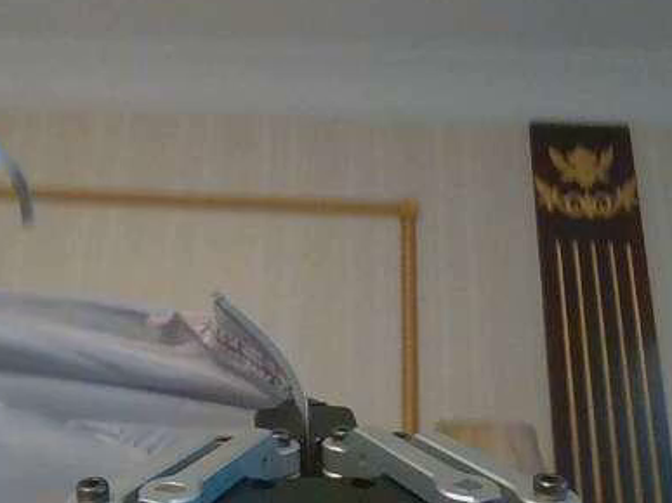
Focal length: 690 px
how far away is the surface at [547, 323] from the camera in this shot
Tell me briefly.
The distance between the lens and the surface at [547, 323] is 7 ft.
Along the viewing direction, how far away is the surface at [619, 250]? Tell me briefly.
The surface at [619, 250] lies at roughly 7 ft from the camera.
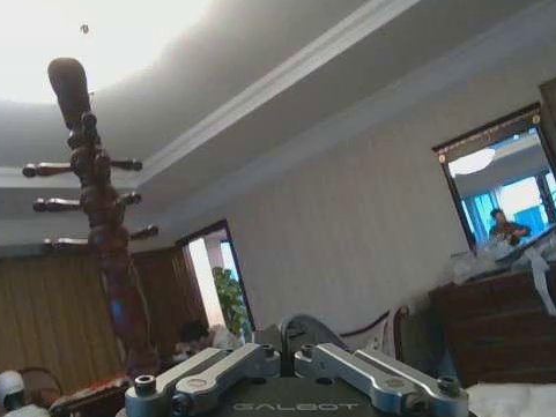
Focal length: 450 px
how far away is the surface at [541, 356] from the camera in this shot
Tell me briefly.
The distance between the lens and the surface at [541, 356] is 9 ft.
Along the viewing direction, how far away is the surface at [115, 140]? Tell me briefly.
The surface at [115, 140] lies at roughly 11 ft from the camera.
